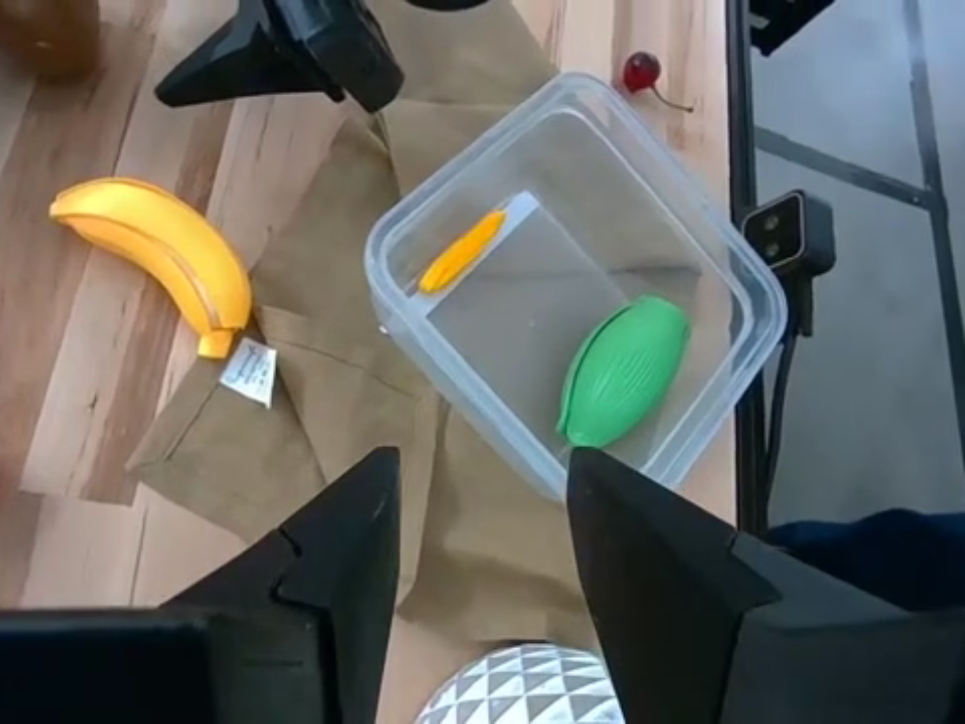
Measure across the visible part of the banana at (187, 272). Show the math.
Real size ≈ 8.9 cm
Opposite edges: (89, 181), (244, 325)
Size in pixels = √((244 − 89)² + (325 − 181)²) = 212 px
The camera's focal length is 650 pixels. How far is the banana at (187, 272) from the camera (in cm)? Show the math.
Distance from the camera = focal length × real size / size in pixels = 650 × 8.9 / 212 = 27.3 cm
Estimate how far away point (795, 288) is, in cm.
38.1
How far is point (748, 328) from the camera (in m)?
0.338
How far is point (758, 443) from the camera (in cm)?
39.3
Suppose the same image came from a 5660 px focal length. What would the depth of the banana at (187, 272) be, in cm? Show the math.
Distance from the camera = focal length × real size / size in pixels = 5660 × 8.9 / 212 = 237.6 cm
